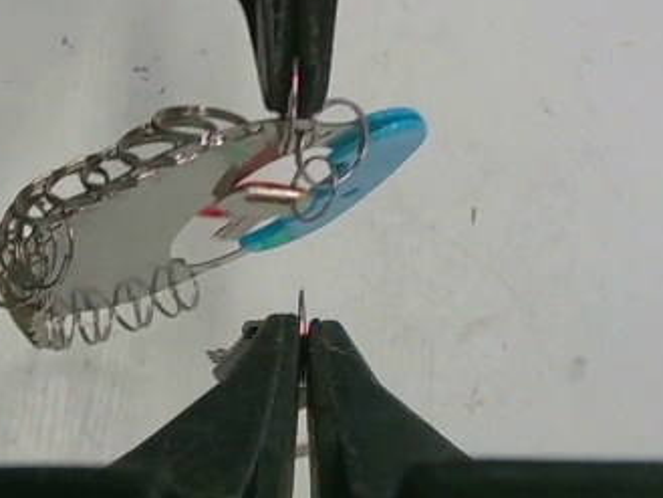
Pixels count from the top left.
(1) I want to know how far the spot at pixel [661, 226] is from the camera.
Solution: 637 millimetres, roughly.
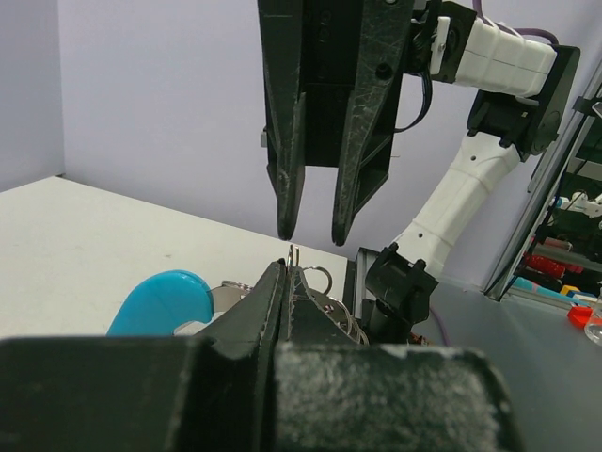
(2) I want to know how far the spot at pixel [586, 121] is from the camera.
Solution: 617 millimetres, roughly.
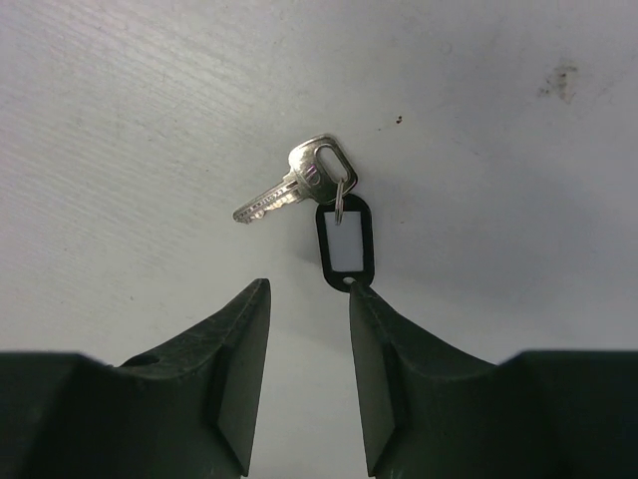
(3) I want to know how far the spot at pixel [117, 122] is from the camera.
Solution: 142 millimetres, roughly.
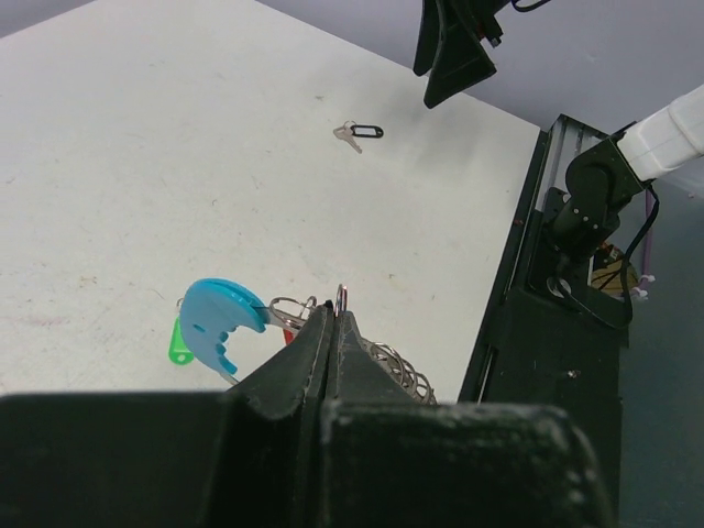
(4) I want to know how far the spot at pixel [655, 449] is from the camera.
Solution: 407 millimetres, roughly.
